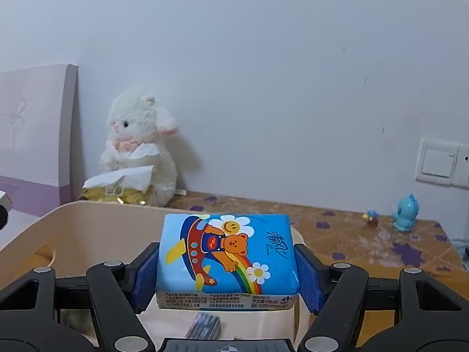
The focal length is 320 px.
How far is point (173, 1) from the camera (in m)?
0.592
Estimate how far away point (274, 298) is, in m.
0.120
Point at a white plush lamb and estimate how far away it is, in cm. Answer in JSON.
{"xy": [138, 123], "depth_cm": 58.8}
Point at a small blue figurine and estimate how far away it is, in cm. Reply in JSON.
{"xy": [407, 209], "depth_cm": 54.6}
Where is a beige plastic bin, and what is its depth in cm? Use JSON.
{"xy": [83, 234], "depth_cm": 38.8}
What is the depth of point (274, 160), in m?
0.652
